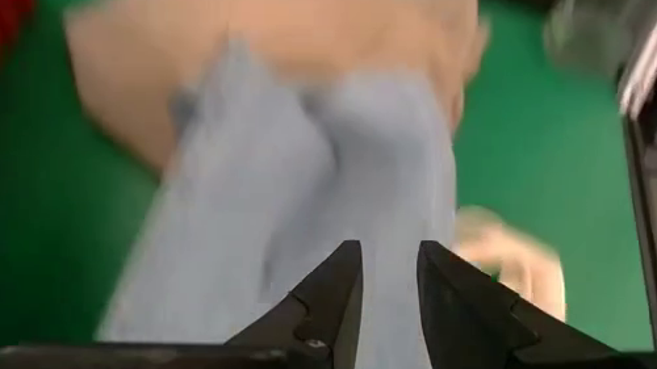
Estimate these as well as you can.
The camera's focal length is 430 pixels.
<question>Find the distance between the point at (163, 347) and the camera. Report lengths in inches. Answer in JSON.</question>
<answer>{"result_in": 1.4}</answer>
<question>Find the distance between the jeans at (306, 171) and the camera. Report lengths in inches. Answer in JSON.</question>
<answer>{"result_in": 11.4}</answer>
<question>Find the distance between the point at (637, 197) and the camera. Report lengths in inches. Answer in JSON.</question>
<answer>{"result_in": 14.2}</answer>
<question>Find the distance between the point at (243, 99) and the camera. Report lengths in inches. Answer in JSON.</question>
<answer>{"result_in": 11.8}</answer>
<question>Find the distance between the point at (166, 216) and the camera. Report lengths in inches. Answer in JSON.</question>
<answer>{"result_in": 10.3}</answer>
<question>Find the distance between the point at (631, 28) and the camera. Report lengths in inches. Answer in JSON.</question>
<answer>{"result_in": 15.5}</answer>
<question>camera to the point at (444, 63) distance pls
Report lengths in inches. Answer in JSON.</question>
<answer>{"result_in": 14.5}</answer>
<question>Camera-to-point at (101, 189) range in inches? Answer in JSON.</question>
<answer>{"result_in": 11.8}</answer>
